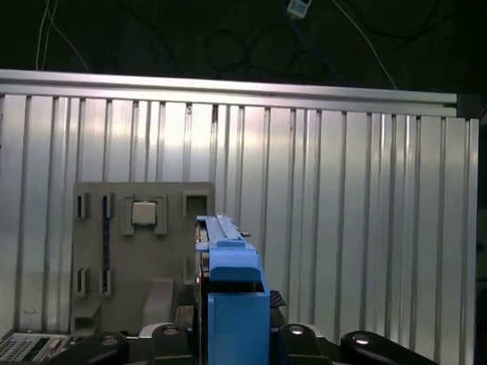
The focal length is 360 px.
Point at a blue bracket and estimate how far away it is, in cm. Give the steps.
Location: (238, 315)
Edge pixels: (208, 297), (269, 291)
Span in the image = sqrt((269 - 208)^2 + (297 - 291)^2) = 61 px
True span ≈ 2.1 cm
Distance = focal length * true span / span in the image = 360 * 2.1 / 61 = 12.4 cm
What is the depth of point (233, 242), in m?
0.139
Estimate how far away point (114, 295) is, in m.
0.521
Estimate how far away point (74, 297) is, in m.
0.515
